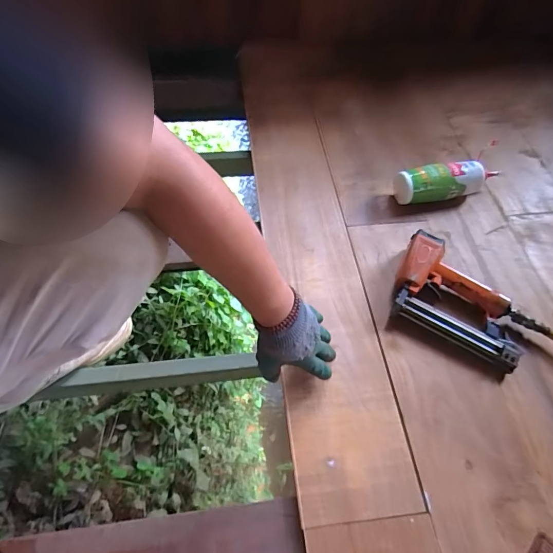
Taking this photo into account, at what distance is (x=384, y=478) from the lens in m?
0.529

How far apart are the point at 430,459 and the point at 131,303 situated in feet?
1.550

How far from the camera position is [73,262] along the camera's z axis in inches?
11.92

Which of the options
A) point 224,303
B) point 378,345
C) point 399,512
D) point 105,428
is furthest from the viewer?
point 224,303

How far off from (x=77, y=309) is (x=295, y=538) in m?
0.406

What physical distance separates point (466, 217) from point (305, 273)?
0.368 m

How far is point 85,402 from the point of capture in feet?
4.670

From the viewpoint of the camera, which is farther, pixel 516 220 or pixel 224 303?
pixel 224 303

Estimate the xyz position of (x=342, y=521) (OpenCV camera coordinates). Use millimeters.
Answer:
(86, 322, 501)

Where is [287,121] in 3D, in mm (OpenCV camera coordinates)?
(26, -380, 930)

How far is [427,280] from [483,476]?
30.4cm

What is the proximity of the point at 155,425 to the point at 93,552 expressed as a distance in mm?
1086

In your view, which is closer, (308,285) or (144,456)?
(308,285)

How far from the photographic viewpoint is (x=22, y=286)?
0.298m

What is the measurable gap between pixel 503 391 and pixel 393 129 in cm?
65.2

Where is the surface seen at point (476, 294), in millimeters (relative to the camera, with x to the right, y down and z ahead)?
(344, 31, 657)

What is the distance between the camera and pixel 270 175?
815mm

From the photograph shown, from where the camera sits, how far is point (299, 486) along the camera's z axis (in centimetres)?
51.4

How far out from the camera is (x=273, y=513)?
0.512 metres

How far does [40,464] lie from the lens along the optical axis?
1270 mm

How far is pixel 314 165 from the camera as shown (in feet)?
2.736

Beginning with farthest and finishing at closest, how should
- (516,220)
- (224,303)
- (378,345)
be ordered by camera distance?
(224,303) → (516,220) → (378,345)
